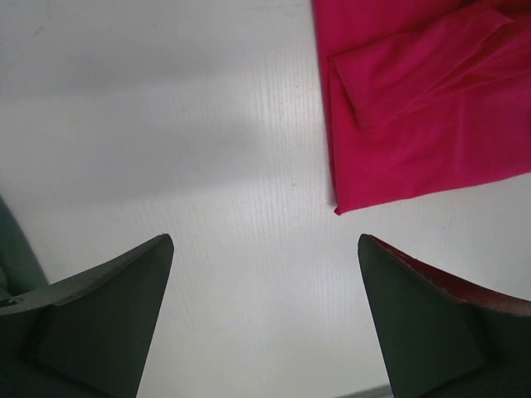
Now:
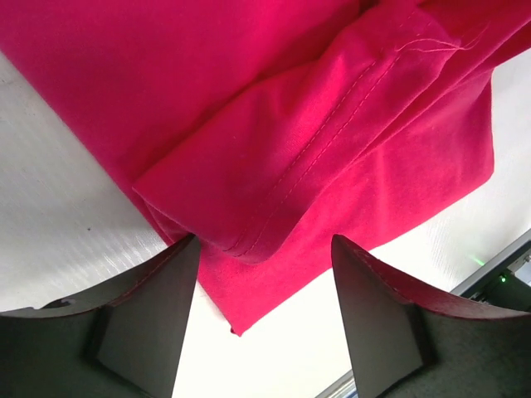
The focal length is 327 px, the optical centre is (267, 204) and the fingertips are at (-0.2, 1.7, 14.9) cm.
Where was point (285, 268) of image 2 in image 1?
[384, 171]
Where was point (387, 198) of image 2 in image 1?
[463, 145]
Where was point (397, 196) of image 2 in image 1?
[470, 146]
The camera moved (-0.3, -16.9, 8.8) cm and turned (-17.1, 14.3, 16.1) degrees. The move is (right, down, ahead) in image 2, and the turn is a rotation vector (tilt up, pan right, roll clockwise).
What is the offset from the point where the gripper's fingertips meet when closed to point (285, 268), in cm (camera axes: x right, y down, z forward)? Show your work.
Same point in image 1: (384, 171)
Lens distortion: small
Corrected for the turn = (384, 171) rotated by (17.1, -14.3, -16.1) degrees = (277, 50)
Disparity in y = 50 - 268 = -218 px
Pixels from centre = 50 - 204 = -154 px
Depth = (focal length * move down - pixels from centre * move ahead) / disparity = (327 * (-16.9) - (-154) * 8.8) / (-218) = (-5526.3 - (-1355.2)) / (-218) = -4171.1 / (-218) = 19.1 cm
Right of the camera = (x - centre x) * depth / focal length = (285 - 267) * 19.1 / 327 = 1.1 cm
Down from the camera = (y - centre y) * depth / focal length = (268 - 204) * 19.1 / 327 = 3.7 cm
From the fingertips = (right, down, depth) - fingertips = (1.1, 3.7, 19.1) - (-0.2, 1.7, 14.9) = (1.3, 2.0, 4.2) cm
Between the fingers? no
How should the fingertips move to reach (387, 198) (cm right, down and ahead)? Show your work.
Same point in image 1: (463, 145)
Lens distortion: small
Corrected for the turn = (463, 145) rotated by (17.1, -14.3, -16.1) degrees = (345, 4)
Disparity in y = 4 - 198 = -194 px
Pixels from centre = 4 - 204 = -200 px
Depth = (focal length * move down - pixels from centre * move ahead) / disparity = (327 * (-16.9) - (-200) * 8.8) / (-194) = (-5526.3 - (-1760)) / (-194) = -3766.3 / (-194) = 19.4 cm
Right of the camera = (x - centre x) * depth / focal length = (387 - 267) * 19.4 / 327 = 7.1 cm
Down from the camera = (y - centre y) * depth / focal length = (198 - 204) * 19.4 / 327 = -0.4 cm
From the fingertips = (right, down, depth) - fingertips = (7.1, -0.4, 19.4) - (-0.2, 1.7, 14.9) = (7.3, -2.1, 4.5) cm
Between the fingers? no
